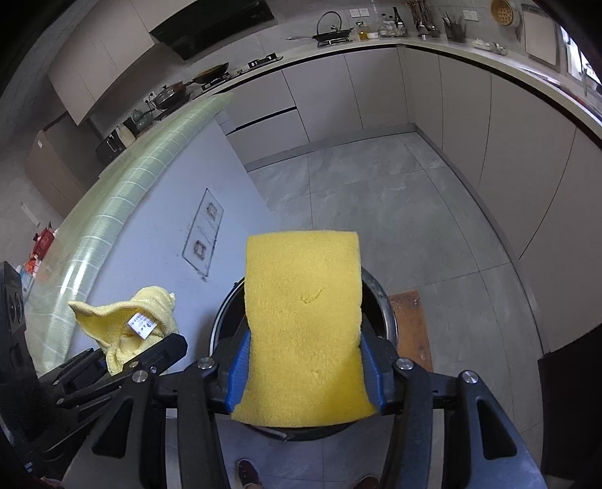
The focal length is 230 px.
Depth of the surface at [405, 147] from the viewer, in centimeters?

145.6

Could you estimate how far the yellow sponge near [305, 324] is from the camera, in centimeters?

9.8

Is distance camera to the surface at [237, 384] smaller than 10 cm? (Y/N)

Y

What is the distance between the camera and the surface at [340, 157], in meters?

1.607

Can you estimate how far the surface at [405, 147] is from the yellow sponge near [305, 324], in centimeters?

177.9

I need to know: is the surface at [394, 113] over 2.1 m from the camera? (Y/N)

N

